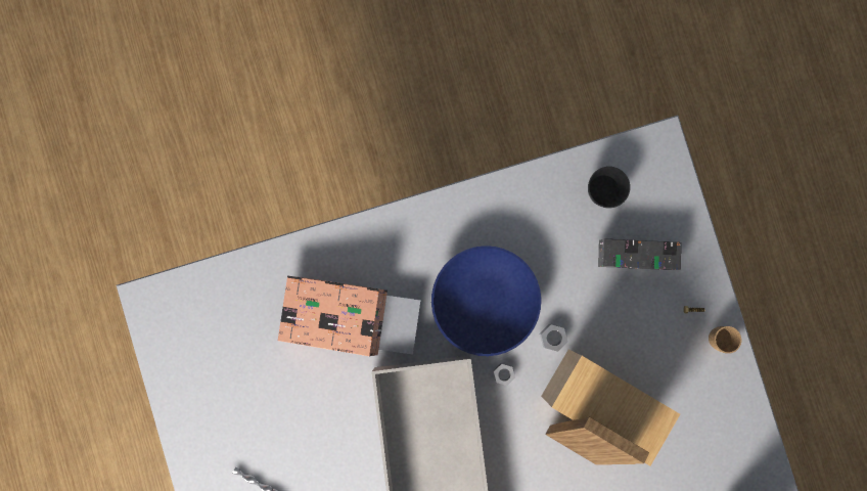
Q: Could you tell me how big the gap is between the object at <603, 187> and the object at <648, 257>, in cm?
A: 4.0 cm
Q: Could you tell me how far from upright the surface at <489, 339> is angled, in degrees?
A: 47 deg
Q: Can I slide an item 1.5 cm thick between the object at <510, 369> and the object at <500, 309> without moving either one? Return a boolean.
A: true
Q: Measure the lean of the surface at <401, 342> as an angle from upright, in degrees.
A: 90 deg
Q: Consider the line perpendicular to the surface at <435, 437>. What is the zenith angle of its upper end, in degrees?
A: 0 deg
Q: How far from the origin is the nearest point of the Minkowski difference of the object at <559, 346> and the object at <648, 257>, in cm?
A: 9.5 cm
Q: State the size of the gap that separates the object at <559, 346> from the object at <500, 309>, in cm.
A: 2.3 cm
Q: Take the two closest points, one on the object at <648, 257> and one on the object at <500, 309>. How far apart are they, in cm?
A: 8.8 cm
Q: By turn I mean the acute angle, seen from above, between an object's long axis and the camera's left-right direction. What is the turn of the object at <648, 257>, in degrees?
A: 3 deg
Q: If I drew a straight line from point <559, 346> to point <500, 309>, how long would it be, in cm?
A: 9.2 cm
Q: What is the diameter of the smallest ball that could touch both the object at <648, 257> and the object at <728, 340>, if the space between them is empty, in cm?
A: 9.3 cm
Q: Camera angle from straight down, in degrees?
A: 3 deg
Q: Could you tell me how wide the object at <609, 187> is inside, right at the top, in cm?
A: 5.2 cm
